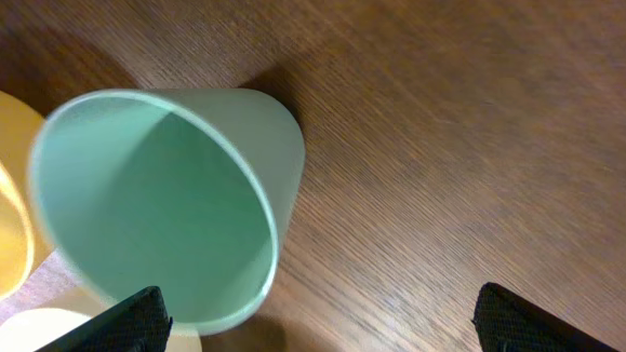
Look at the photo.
I want to know how far the spot at (456, 11) is from the camera. Use mm.
~140 mm.
How far off is the spot at (26, 14) from the spot at (182, 96) in mm?
~146 mm.
How far is the spot at (341, 335) away from the spot at (456, 11) in mm?
~185 mm.
